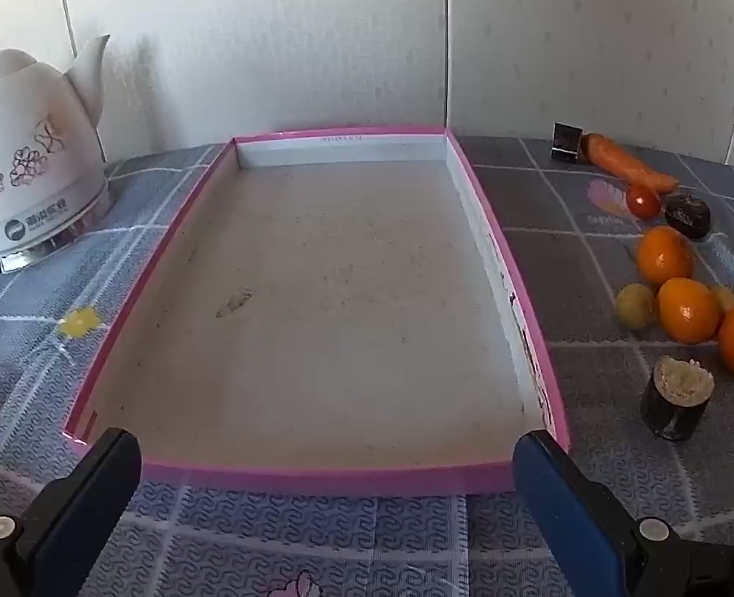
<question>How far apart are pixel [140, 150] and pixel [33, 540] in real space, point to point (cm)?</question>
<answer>48.2</answer>
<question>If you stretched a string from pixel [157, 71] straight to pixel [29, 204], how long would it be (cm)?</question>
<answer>20.9</answer>
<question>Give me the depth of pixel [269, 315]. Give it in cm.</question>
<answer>22.7</answer>
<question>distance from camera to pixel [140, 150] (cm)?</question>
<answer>43.8</answer>
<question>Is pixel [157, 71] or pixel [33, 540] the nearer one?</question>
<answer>pixel [33, 540]</answer>
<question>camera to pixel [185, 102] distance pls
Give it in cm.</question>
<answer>40.6</answer>
